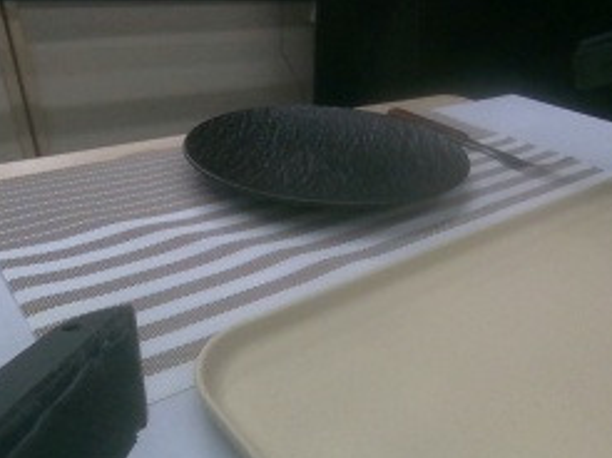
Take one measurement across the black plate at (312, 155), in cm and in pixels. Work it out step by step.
True span ≈ 20.3 cm
Edges: (184, 146), (467, 166)
Span in the image = √((467 − 184)² + (166 − 146)²) = 284 px
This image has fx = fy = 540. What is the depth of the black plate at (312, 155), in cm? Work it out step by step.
Distance = focal length × true span ÷ span in the image = 540 × 20.3 ÷ 284 = 38.6 cm
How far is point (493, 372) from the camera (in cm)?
23.2
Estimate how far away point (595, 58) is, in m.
0.344
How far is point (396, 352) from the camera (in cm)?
23.8
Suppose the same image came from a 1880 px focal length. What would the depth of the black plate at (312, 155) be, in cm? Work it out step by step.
Distance = focal length × true span ÷ span in the image = 1880 × 20.3 ÷ 284 = 134.4 cm
